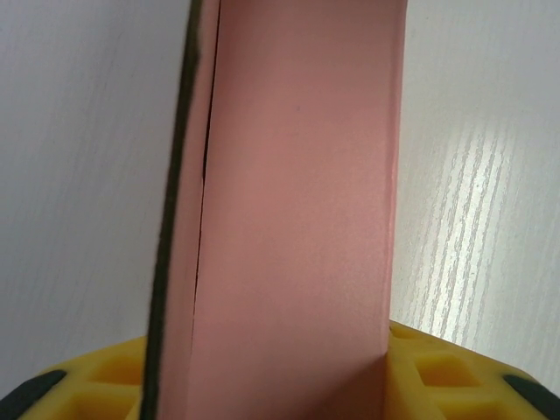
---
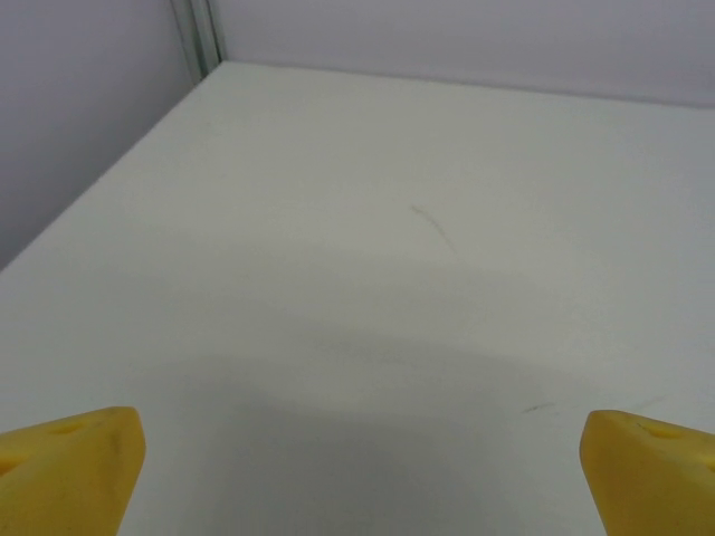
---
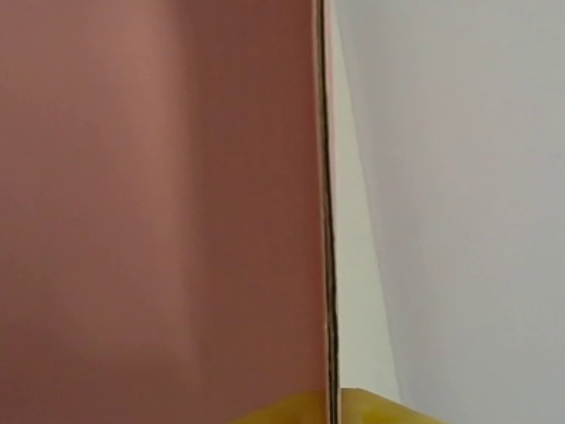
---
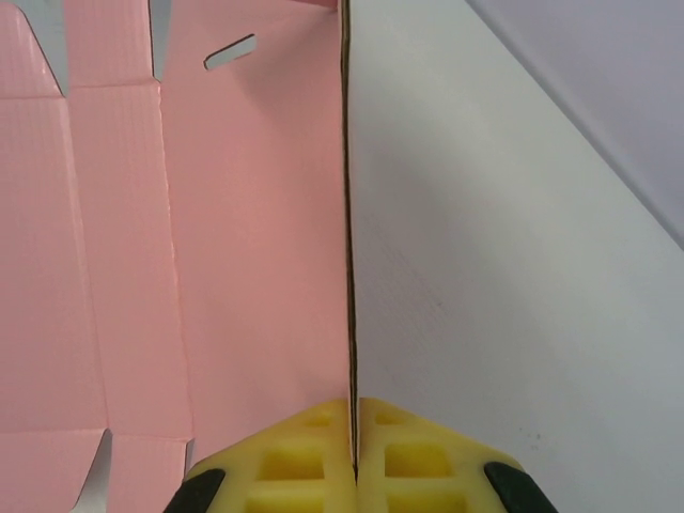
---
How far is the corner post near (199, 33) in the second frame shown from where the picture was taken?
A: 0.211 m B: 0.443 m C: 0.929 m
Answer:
B: 0.443 m
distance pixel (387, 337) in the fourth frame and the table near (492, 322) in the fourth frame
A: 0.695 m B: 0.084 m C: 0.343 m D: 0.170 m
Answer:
B: 0.084 m
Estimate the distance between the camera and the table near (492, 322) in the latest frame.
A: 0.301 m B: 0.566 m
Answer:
A: 0.301 m
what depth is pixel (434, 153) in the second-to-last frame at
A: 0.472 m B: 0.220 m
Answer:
A: 0.472 m
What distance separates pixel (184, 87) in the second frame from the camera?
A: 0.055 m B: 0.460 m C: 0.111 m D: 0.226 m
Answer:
B: 0.460 m
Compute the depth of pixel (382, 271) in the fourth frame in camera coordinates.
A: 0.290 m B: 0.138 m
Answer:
A: 0.290 m
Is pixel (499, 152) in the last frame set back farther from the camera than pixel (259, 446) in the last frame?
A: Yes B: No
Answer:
A: Yes
